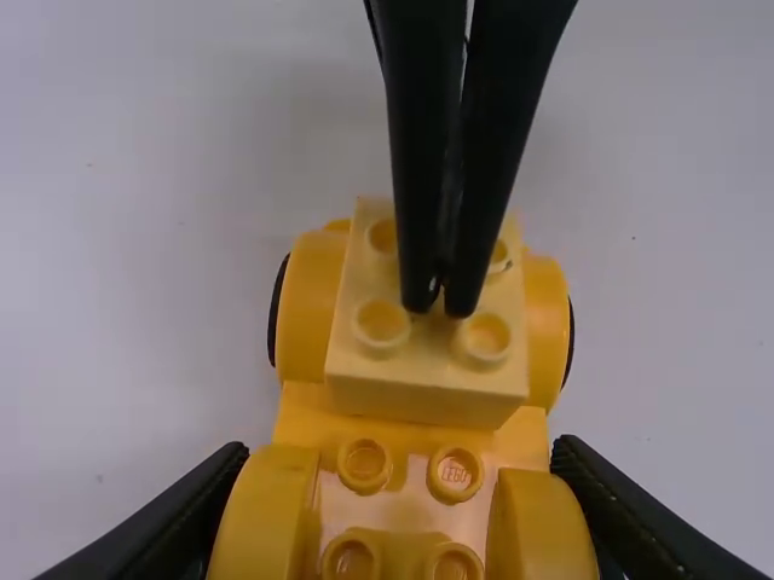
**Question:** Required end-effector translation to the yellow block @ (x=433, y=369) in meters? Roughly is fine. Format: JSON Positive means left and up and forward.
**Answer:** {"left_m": -0.01, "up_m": 0.03, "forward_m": -0.01}

